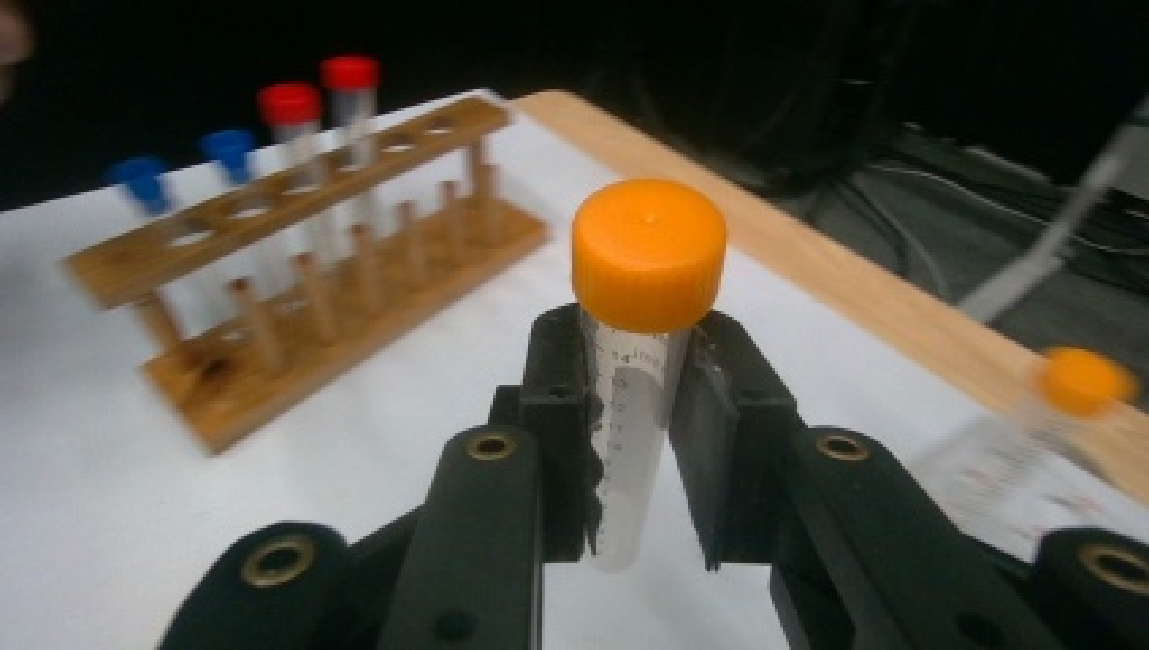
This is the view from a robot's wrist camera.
A grasp on the wooden tube rack requires a jaw opening of about 0.106 m.
A grasp on the orange cap located at (649, 231) requires a jaw opening of about 0.017 m.
The picture puts the orange cap located at (649, 231) at a depth of 0.064 m.
The estimated length of the wooden tube rack is 0.224 m.
